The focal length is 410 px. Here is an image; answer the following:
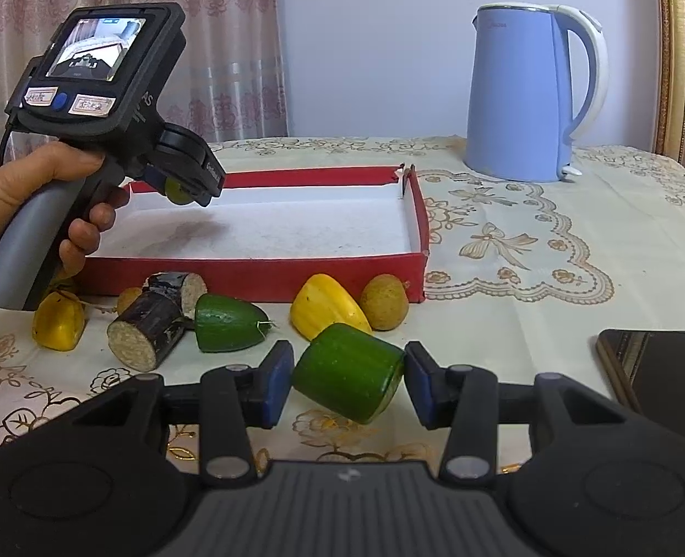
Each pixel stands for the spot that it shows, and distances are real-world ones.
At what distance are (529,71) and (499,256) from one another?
283mm

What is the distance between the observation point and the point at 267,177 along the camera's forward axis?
415 mm

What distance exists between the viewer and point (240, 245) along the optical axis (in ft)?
1.120

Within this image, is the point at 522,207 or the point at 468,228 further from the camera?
the point at 522,207

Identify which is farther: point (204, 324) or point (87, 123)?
point (204, 324)

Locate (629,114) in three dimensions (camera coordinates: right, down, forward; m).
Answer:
(0.715, -0.394, 0.775)

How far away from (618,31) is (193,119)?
4.118 ft

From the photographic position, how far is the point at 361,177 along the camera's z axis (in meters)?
0.407

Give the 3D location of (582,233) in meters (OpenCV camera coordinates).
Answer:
(0.224, -0.039, 0.334)

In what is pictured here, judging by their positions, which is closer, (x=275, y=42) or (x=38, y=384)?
(x=38, y=384)

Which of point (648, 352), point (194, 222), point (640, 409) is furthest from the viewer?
point (194, 222)

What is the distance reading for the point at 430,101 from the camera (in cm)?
115.0

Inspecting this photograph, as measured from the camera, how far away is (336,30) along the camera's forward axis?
1186 mm

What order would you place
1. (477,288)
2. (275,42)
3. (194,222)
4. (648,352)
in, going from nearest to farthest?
(648,352), (477,288), (194,222), (275,42)

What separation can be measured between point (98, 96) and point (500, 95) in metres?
0.452

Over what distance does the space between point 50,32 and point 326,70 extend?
912mm

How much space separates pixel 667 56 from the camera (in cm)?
57.5

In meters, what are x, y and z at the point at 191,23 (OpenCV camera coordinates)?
(-0.483, -0.791, 1.048)

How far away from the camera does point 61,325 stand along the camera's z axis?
218 millimetres

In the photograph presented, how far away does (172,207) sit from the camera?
0.429 metres

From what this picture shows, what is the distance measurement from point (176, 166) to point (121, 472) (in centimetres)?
22.1

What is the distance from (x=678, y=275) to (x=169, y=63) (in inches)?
15.91

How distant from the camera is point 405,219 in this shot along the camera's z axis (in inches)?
14.41
